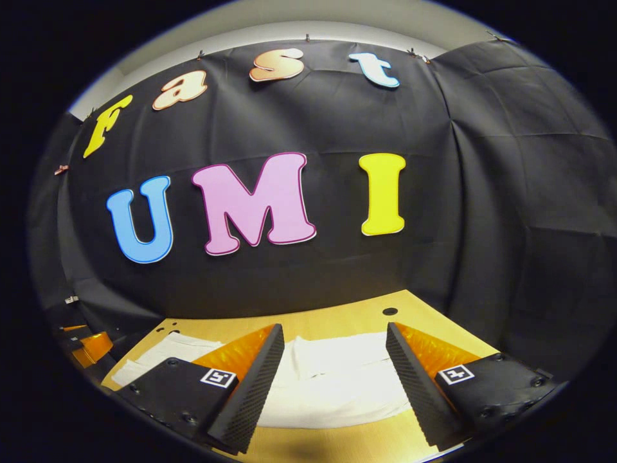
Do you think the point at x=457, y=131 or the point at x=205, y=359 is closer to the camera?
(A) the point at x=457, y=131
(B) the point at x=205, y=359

B

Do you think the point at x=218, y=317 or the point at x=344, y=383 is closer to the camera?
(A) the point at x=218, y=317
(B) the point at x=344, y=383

B

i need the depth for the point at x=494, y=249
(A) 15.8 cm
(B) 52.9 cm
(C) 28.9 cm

B

